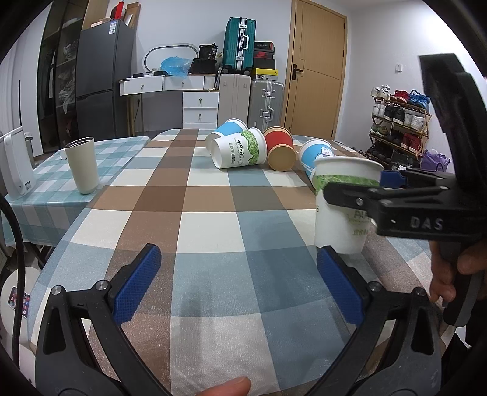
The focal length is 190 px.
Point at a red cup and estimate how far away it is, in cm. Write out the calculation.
Pixel: (281, 154)
Edge pixels: (267, 151), (293, 146)
Apparent span = sqrt((293 - 267)^2 + (151 - 146)^2) = 26 px
True span: about 5.2 cm
Depth = focal length * true span / apparent span = 190 * 5.2 / 26 = 38.0 cm
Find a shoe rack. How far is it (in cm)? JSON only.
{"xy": [393, 125], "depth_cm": 147.3}
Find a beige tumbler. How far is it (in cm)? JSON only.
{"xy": [80, 151], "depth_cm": 31.1}
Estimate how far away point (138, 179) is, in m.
0.300
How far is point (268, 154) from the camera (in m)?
0.361
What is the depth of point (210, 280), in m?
0.152
